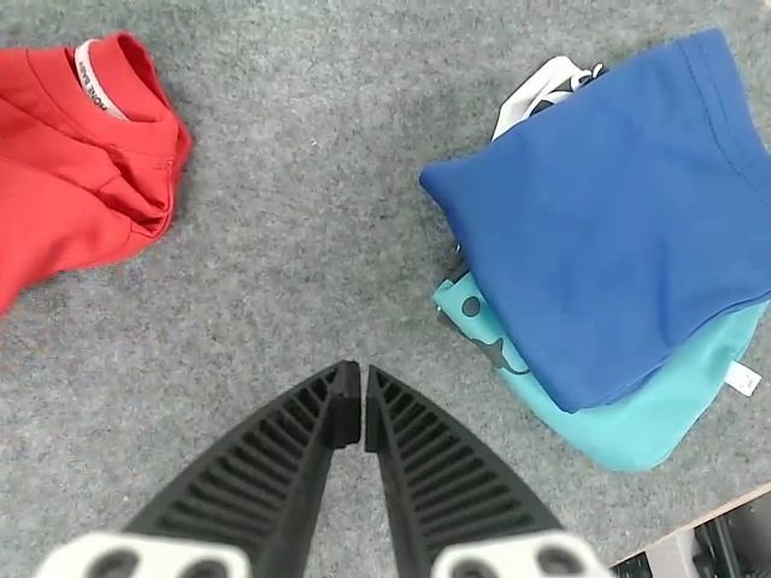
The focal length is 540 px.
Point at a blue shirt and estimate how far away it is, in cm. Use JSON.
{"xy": [614, 216], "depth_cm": 26.8}
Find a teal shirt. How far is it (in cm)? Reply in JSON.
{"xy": [628, 423], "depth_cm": 26.4}
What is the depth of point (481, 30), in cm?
32.2
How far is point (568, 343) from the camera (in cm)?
25.4
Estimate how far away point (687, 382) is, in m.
0.273
